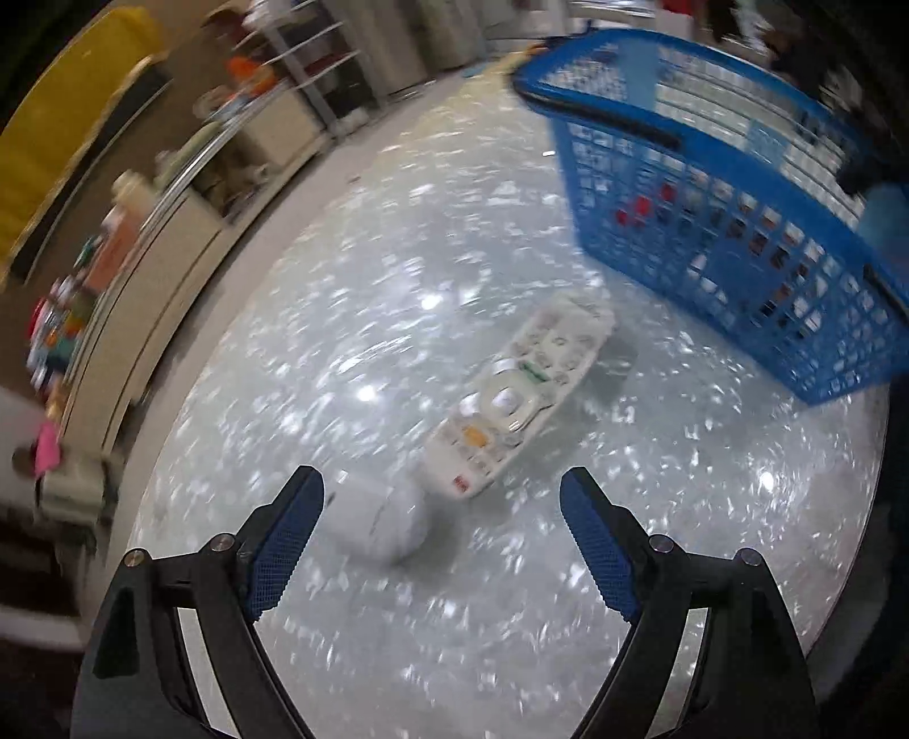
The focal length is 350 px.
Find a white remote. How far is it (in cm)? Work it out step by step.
Location: (509, 401)
Opposite edges: (484, 368), (547, 420)
Size in pixels = √((547 - 484)² + (420 - 368)²) = 82 px
Physical size ≈ 4.4 cm
Depth = focal length · physical size / size in pixels = 350 · 4.4 / 82 = 18.8 cm
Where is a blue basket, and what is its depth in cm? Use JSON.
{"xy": [699, 165], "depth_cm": 8.2}
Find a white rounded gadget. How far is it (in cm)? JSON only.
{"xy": [380, 522], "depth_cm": 17.4}
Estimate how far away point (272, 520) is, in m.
0.077
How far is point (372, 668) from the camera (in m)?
0.167
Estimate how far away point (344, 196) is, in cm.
33.8
